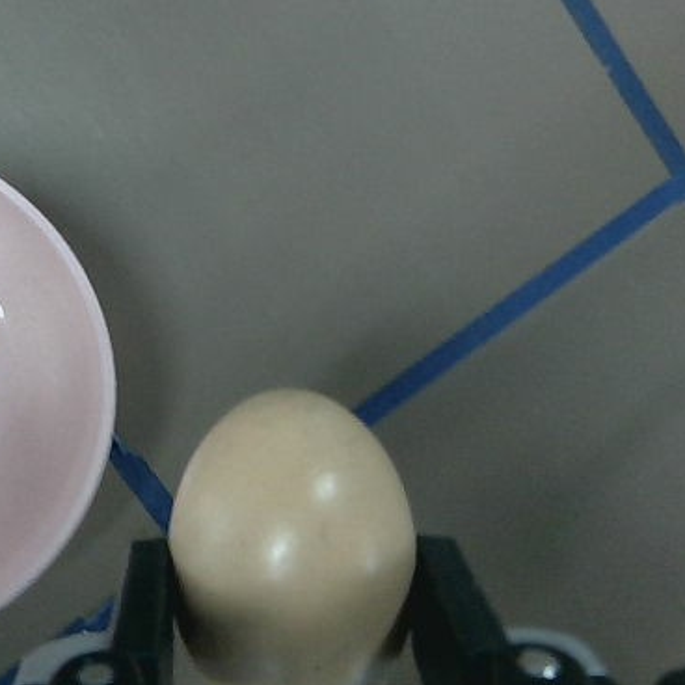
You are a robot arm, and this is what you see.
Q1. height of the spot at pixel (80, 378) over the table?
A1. 3.8 centimetres

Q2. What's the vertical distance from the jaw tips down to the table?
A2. 15.4 centimetres

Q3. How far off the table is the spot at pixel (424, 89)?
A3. 0.0 centimetres

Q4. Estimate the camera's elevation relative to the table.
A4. 31.0 centimetres

